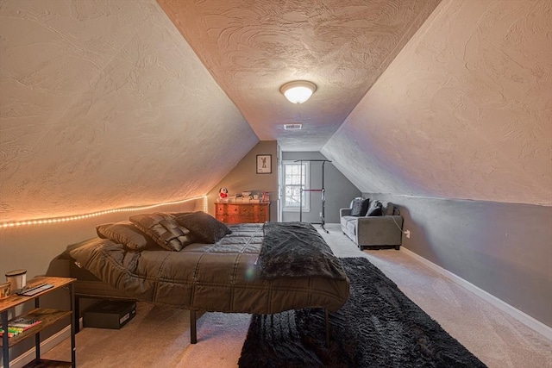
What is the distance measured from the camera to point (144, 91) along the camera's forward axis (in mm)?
1700

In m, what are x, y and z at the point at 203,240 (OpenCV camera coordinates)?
(-0.78, 0.61, 2.54)

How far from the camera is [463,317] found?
2.29 metres

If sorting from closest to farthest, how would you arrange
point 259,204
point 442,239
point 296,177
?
point 442,239 → point 259,204 → point 296,177

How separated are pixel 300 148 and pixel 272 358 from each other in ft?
18.1

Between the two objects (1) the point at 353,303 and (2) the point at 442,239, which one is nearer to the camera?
(1) the point at 353,303

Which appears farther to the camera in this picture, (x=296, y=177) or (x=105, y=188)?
(x=296, y=177)

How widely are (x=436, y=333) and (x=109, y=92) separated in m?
3.08

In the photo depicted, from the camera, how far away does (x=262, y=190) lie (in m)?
5.28

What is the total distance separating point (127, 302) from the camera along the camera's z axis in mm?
2291

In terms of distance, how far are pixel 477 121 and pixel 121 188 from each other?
3.25 metres

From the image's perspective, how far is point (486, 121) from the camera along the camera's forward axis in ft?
5.66

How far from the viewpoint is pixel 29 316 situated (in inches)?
62.5

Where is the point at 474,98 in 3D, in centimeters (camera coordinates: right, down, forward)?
(139, -60, 165)

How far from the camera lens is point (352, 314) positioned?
90.9 inches

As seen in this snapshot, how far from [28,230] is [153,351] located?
134 centimetres

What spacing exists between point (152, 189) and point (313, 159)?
201 inches

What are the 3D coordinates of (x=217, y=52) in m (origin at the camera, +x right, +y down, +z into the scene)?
(-0.44, -1.00, 1.79)

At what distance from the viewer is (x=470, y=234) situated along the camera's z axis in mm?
2869

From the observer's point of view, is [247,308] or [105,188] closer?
[247,308]

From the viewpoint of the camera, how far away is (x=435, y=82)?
1802 mm

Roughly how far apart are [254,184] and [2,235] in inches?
155

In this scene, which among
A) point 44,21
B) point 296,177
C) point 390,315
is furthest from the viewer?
point 296,177
